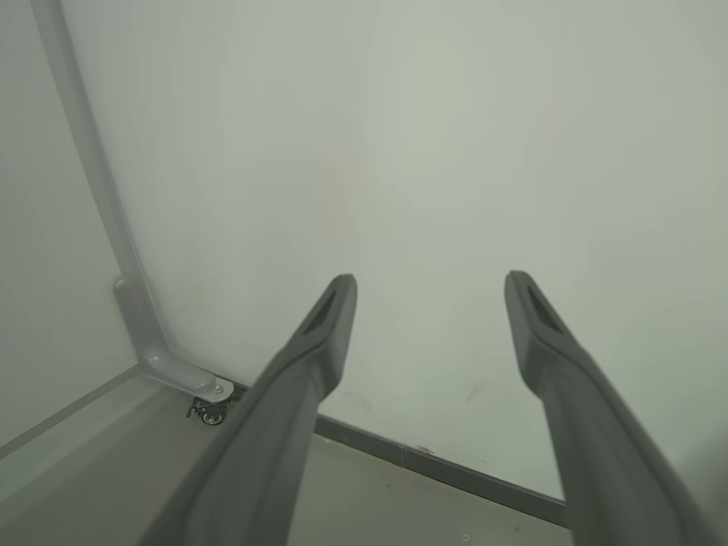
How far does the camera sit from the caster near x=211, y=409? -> ~26.5 inches.
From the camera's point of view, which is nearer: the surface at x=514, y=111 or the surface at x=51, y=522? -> The surface at x=514, y=111.
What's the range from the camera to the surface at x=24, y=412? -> ~23.1 inches.
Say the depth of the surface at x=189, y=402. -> ~29.4 inches.
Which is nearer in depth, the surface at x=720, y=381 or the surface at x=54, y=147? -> The surface at x=720, y=381.
